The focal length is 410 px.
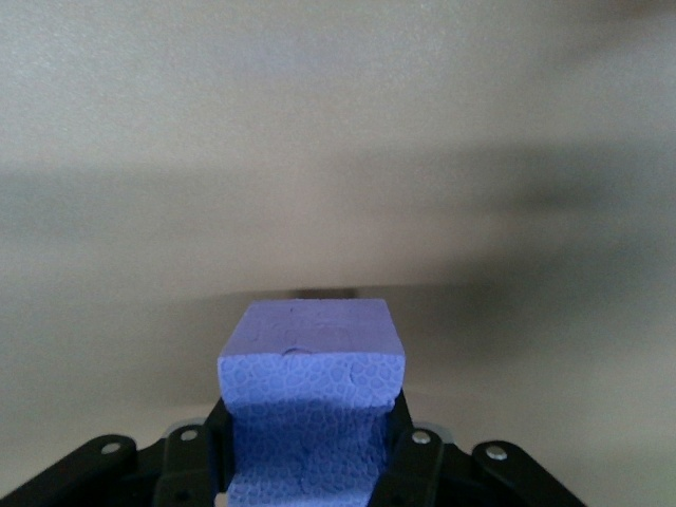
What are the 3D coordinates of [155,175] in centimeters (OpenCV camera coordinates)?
(-8.0, -3.6, 17.7)

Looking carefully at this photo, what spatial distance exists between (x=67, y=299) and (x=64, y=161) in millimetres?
65

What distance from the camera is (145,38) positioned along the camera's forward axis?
6.29 inches

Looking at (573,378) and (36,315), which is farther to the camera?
(573,378)

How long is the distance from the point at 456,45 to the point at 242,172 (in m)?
0.10

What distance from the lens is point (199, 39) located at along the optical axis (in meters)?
0.16

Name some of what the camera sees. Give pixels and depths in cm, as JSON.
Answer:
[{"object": "purple block", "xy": [313, 396], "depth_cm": 12.7}]

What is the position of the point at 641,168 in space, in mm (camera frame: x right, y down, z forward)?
(143, -43, 193)

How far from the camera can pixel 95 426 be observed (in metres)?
0.21

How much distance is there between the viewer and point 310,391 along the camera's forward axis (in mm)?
127

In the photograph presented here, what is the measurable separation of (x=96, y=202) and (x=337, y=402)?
0.448ft

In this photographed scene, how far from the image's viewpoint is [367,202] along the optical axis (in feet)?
0.61

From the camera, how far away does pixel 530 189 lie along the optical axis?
0.19 m

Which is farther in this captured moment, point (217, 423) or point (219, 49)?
point (219, 49)

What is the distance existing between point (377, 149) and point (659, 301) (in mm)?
174

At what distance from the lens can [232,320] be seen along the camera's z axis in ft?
0.66

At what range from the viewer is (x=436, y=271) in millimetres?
198

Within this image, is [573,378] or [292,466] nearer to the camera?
[292,466]
